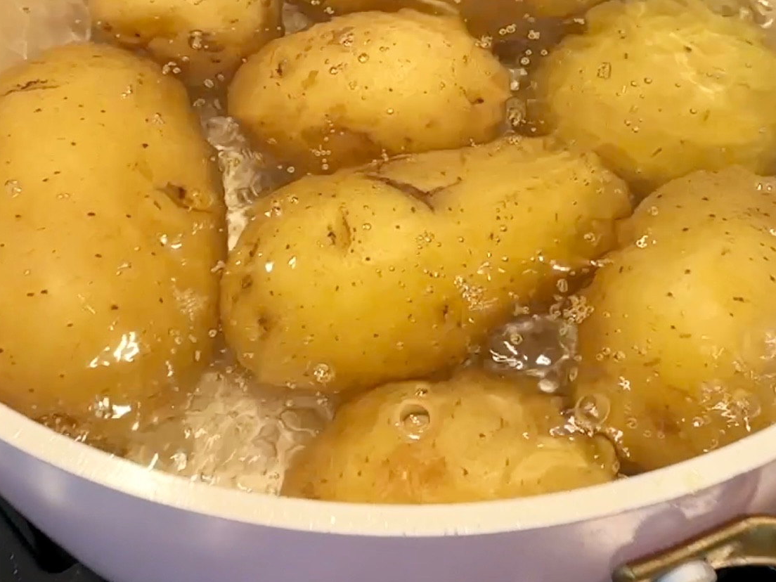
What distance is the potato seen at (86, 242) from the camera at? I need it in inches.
17.2

